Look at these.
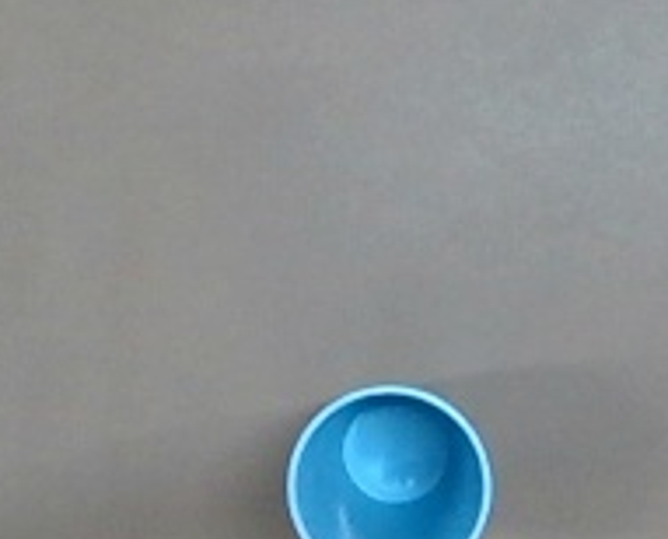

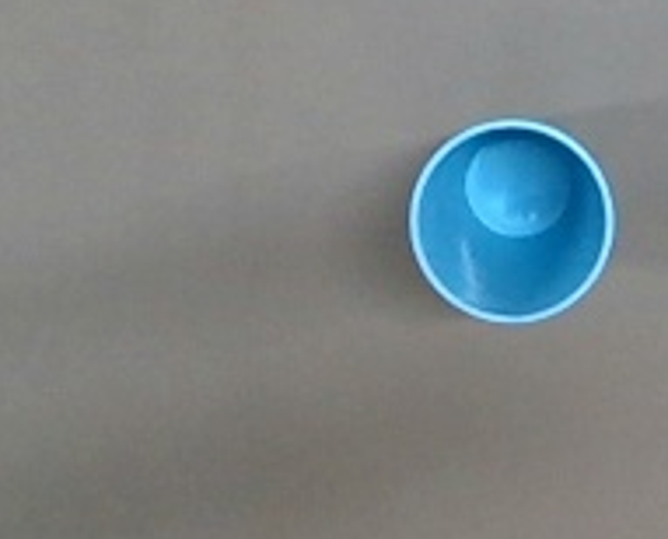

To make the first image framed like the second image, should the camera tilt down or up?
Down
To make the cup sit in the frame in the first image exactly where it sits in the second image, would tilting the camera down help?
Yes
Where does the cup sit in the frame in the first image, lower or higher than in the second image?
Lower
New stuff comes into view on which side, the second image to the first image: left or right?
Right
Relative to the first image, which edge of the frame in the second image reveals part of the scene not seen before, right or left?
Left
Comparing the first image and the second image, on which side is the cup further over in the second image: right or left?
Right
